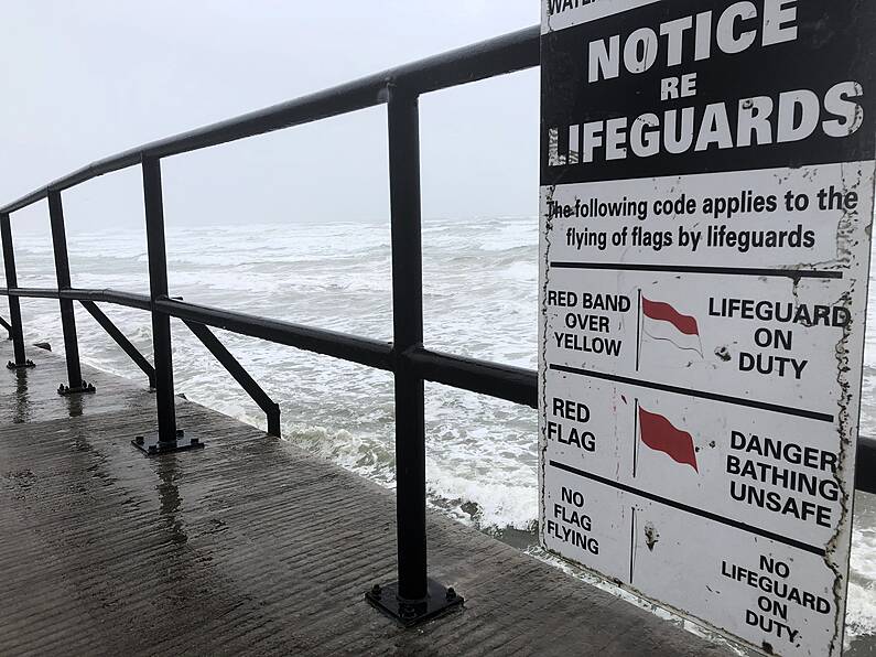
Q1. How wide is the diagonal railing brace seen at (238, 375) from the gripper's point of view?
A1. 0.04 m

Q2. how long the vertical railing post seen at (406, 376) in real life
A2. 1.06 m

Q3. Which of the diagonal railing brace seen at (238, 375) or the vertical railing post seen at (406, 376) is the shorter distance from the camera?
A3. The vertical railing post

